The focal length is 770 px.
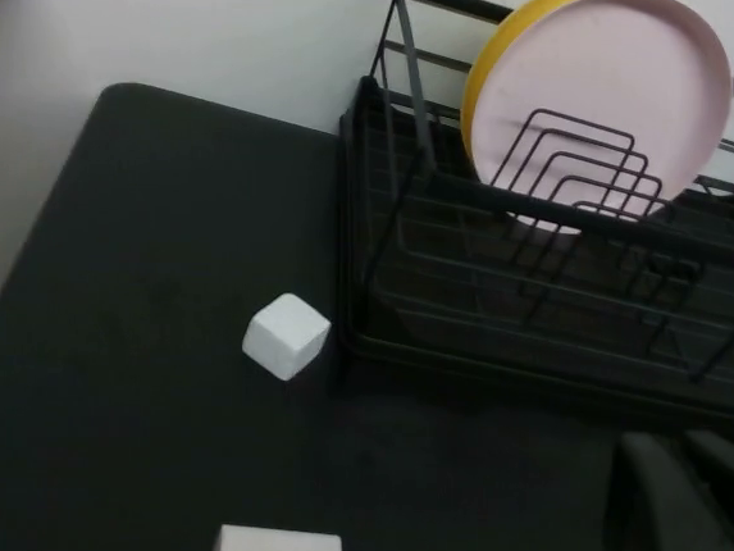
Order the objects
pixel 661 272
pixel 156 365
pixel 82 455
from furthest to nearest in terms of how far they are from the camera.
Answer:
1. pixel 661 272
2. pixel 156 365
3. pixel 82 455

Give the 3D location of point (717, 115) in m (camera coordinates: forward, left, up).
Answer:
(0.624, -0.280, 0.127)

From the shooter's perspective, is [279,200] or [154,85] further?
[154,85]

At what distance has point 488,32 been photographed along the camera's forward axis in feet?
2.317

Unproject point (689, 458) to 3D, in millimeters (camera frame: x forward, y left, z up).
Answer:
(100, -42, -24)

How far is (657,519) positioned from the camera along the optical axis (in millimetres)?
86

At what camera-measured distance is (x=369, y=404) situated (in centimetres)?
45.9

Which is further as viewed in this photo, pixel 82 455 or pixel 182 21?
pixel 182 21

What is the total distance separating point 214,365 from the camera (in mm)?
448

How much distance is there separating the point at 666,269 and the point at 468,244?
0.620 ft

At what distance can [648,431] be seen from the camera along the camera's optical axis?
0.516 metres

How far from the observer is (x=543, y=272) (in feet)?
1.983

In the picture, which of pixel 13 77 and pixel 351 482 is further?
pixel 13 77

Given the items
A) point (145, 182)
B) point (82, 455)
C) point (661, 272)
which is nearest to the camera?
point (82, 455)

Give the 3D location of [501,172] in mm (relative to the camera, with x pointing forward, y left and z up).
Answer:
(648, -112, 86)

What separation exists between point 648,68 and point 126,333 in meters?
0.441

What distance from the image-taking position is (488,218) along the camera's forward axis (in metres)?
0.636

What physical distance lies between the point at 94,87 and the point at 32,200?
5.76 inches

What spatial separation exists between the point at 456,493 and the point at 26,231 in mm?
572

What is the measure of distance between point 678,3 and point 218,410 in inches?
17.18

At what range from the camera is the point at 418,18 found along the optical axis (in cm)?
69.3

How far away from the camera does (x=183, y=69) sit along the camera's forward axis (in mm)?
704

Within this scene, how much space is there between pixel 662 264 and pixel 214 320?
39.7cm
